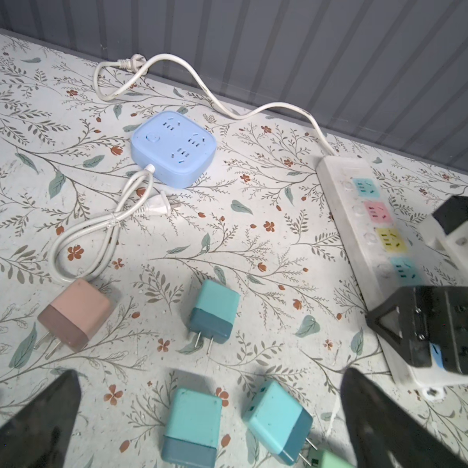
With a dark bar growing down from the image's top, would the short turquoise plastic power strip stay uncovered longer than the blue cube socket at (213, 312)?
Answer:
no
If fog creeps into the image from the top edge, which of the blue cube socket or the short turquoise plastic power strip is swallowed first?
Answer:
the short turquoise plastic power strip
